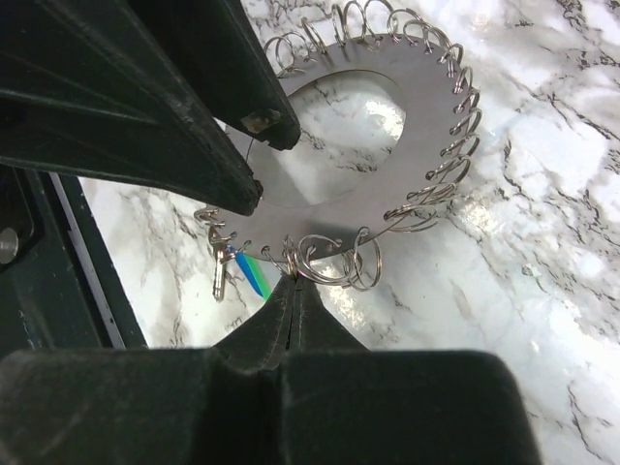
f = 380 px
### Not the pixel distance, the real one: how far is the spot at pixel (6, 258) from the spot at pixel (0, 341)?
2.7 in

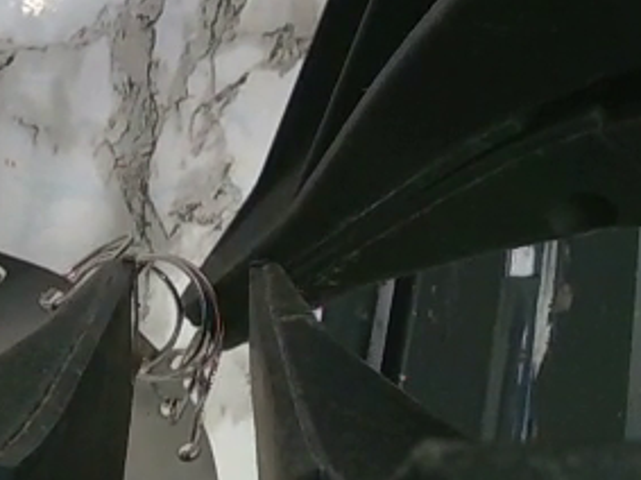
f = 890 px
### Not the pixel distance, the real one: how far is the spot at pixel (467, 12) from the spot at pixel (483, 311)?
9.3 in

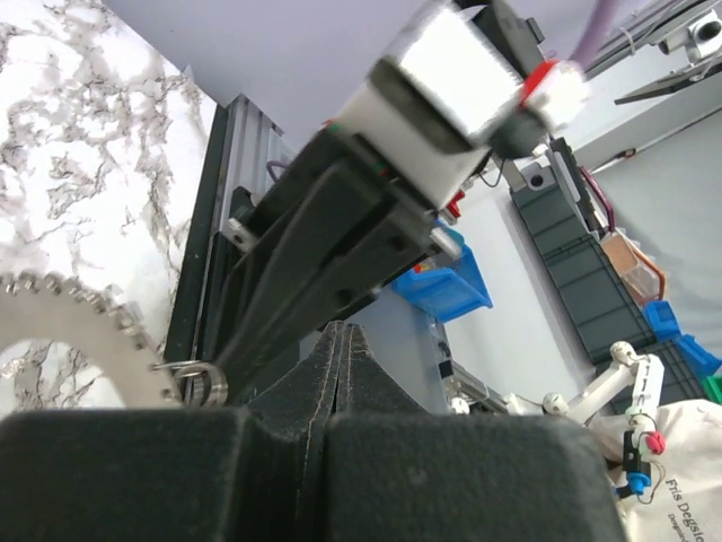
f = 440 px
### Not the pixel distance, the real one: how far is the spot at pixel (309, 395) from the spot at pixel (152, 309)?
13.4 in

